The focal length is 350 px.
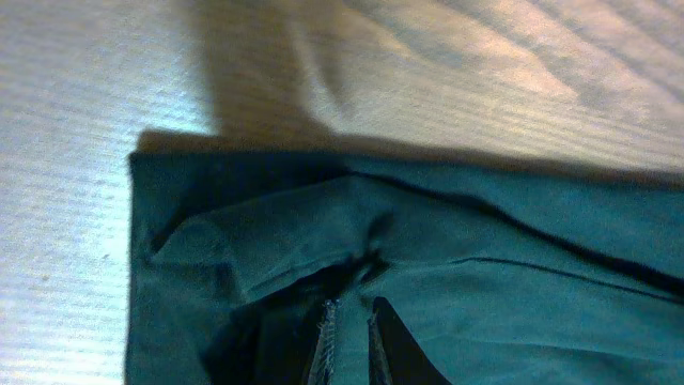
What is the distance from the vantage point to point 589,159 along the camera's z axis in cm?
17.4

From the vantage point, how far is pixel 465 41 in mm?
137

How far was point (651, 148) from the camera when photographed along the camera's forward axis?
180 millimetres

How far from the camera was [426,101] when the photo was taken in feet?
0.471

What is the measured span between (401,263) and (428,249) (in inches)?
0.51

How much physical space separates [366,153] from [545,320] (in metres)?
0.127

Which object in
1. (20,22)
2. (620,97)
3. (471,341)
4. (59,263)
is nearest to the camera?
(20,22)

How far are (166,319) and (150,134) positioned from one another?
3.02 inches

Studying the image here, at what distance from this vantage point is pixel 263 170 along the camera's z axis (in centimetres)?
13.5

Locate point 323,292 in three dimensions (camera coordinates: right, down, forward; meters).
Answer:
(-0.009, 0.042, 0.148)

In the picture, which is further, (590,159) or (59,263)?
(590,159)

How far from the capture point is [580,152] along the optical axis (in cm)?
17.1

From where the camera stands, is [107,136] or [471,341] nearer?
[107,136]

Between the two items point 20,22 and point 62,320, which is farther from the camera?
point 62,320

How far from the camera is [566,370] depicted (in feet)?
0.740

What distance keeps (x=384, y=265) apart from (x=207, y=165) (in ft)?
0.264

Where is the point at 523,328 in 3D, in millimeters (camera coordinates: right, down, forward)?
(91, 70, 176)

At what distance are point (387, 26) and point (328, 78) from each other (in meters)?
0.029

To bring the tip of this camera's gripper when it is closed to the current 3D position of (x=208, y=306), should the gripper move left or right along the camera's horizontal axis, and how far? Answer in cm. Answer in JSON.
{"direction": "left", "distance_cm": 5.5}

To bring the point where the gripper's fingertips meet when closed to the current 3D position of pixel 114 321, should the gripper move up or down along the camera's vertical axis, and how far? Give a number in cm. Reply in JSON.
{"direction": "down", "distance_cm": 2.3}

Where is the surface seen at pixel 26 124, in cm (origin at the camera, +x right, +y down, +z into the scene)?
(-10.8, -2.3, 11.6)

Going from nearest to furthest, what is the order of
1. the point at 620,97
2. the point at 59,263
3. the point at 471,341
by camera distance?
the point at 59,263, the point at 620,97, the point at 471,341

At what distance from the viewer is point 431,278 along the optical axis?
15.4 centimetres

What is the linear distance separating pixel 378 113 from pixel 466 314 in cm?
10.6

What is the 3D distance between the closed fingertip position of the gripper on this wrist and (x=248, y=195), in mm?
60

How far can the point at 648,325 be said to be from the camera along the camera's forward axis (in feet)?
0.617

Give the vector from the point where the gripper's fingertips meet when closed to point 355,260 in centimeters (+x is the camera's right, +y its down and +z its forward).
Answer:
(0.5, -0.6, 5.0)
